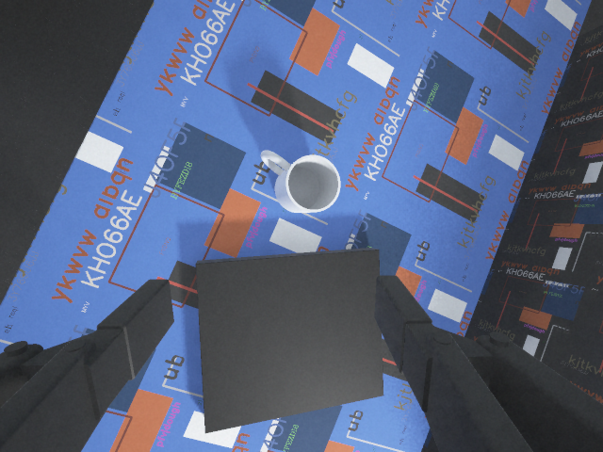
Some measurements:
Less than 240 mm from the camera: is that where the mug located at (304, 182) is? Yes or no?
No
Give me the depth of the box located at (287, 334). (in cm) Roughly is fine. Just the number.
41
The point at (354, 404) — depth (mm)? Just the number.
466
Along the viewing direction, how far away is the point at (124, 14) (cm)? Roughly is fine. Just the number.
113
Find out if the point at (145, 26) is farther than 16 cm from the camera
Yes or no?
Yes
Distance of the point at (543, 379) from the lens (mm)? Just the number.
67
